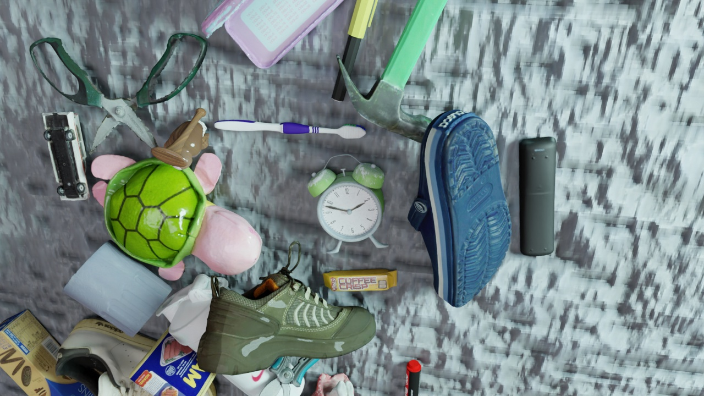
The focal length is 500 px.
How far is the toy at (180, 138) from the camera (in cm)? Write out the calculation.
Edge pixels: (153, 156), (205, 111)
True span across the line of sight ≈ 8.1 cm
Span in the image = √((205 - 153)² + (156 - 111)²) = 69 px
Depth = focal length · true span / span in the image = 500 · 8.1 / 69 = 58.7 cm
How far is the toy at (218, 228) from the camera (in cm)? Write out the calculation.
Edge pixels: (93, 161), (257, 259)
True span across the line of sight ≈ 24.1 cm
Span in the image = √((257 - 93)² + (259 - 161)²) = 191 px
Depth = focal length · true span / span in the image = 500 · 24.1 / 191 = 63.1 cm
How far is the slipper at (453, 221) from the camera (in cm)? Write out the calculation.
Edge pixels: (438, 115), (473, 298)
True span across the line of sight ≈ 21.5 cm
Span in the image = √((473 - 438)² + (298 - 115)²) = 186 px
Depth = focal length · true span / span in the image = 500 · 21.5 / 186 = 57.8 cm
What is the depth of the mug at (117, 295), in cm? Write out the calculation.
Edge pixels: (82, 264), (153, 315)
True span across the line of sight ≈ 11.6 cm
Span in the image = √((153 - 82)² + (315 - 264)²) = 87 px
Depth = focal length · true span / span in the image = 500 · 11.6 / 87 = 66.7 cm
